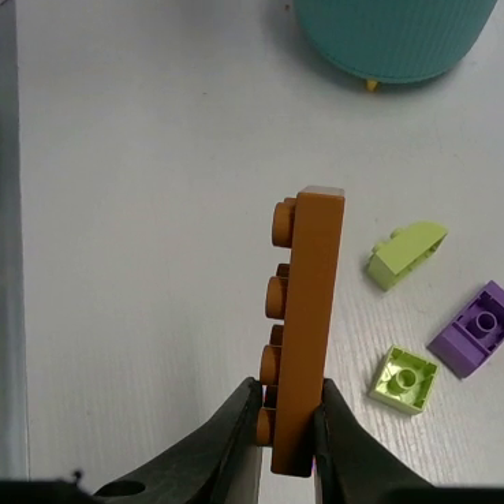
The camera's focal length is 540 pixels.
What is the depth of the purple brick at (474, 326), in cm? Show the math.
Actual span: about 3.2 cm
Endpoints: (460, 313), (497, 348)
Span in the image = sqrt((497 - 460)^2 + (348 - 313)^2) = 51 px
Depth = focal length * actual span / span in the image = 540 * 3.2 / 51 = 33.9 cm
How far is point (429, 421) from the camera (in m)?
0.338
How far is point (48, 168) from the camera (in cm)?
37.0
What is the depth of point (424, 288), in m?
0.363
